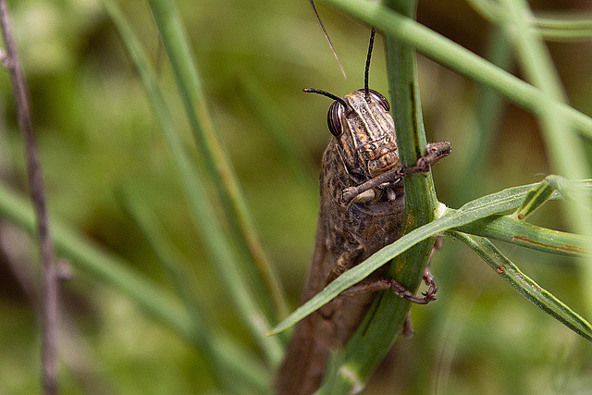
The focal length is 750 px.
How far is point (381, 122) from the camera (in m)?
0.121
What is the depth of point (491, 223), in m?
0.089
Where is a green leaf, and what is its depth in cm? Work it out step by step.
Location: (412, 240)
Edges: (267, 334), (536, 184)
Apparent span = √((536 - 267)² + (334 - 184)²) = 308 px
Real span ≈ 3.7 cm
Distance = focal length × real span / apparent span = 750 × 3.7 / 308 = 9.0 cm
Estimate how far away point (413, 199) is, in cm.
9.6
